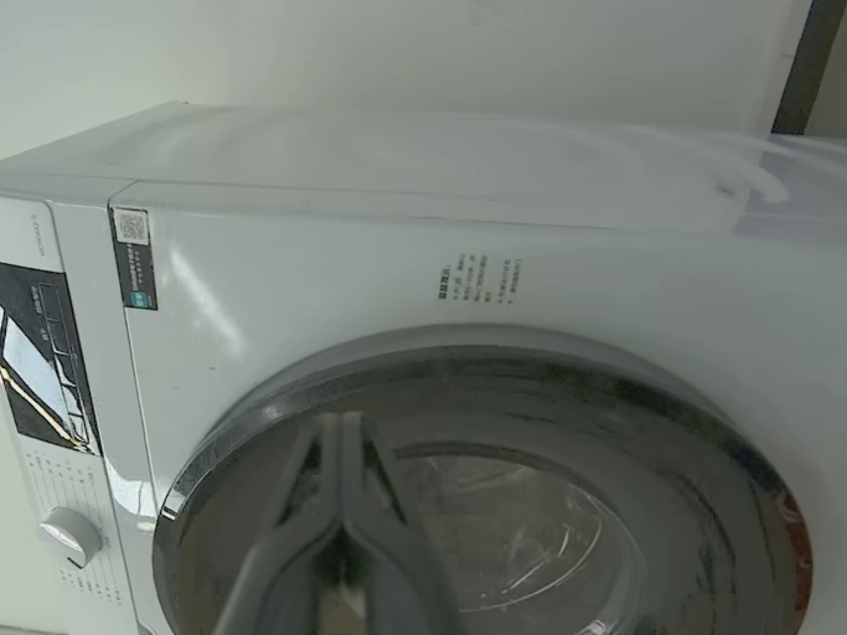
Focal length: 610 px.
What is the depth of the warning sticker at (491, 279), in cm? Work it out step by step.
Physical size ≈ 4.8 cm
Edge pixels: (439, 276), (520, 282)
Size in pixels = √((520 − 439)² + (282 − 276)²) = 81 px
Distance = focal length × physical size ÷ size in pixels = 610 × 4.8 ÷ 81 = 36.1 cm
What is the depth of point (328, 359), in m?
0.39
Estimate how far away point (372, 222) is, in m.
0.36
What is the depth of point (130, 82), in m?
0.88
